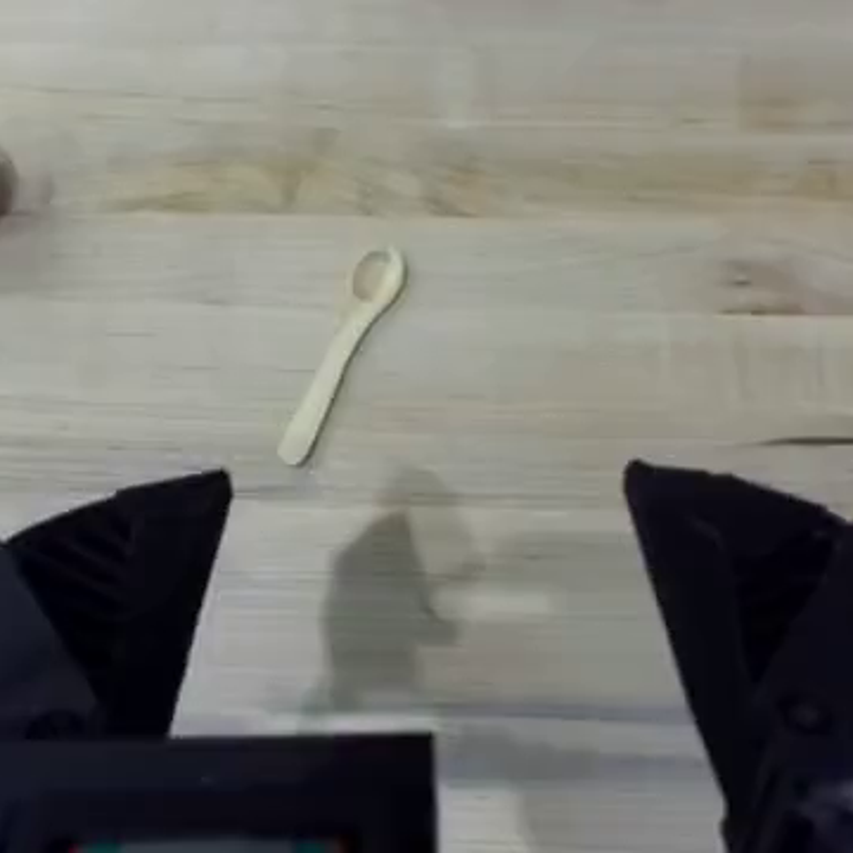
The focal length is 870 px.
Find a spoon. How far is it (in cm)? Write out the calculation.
Pixel: (342, 358)
Opposite edges: (286, 463), (393, 249)
Size in pixels = √((393 − 286)² + (463 − 249)²) = 239 px
Real size ≈ 11.1 cm
Depth = focal length × real size ÷ size in pixels = 870 × 11.1 ÷ 239 = 40.4 cm
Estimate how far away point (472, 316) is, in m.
0.400
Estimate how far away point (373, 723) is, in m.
0.365
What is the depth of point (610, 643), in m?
0.368
